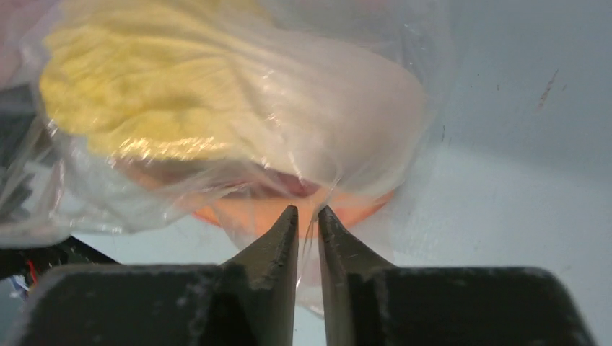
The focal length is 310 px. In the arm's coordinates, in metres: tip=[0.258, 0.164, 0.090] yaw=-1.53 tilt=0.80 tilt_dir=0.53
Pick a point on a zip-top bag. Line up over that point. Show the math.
Zip-top bag: at (346, 109)
Where the gripper would land: (344, 186)
Error right in the picture ≈ 0.002 m
Error up in the picture ≈ 0.047 m
Picture right, in the arm's axes = (cos(yaw), sin(yaw)) = (cos(-1.53), sin(-1.53)) = (0.041, -0.999)
Picture up, in the arm's axes = (-sin(yaw), cos(yaw)) = (0.999, 0.041)
Move = error right * picture right + error up * picture up = 0.002 * (0.041, -0.999) + 0.047 * (0.999, 0.041) = (0.047, 0.000) m
Target = tip + move = (0.258, 0.164) + (0.047, 0.000) = (0.305, 0.164) m
Distance to move = sqrt(0.047^2 + 0.000^2) = 0.047 m
Lined up already (within 0.02 m)? 0.047 >= 0.02, so no
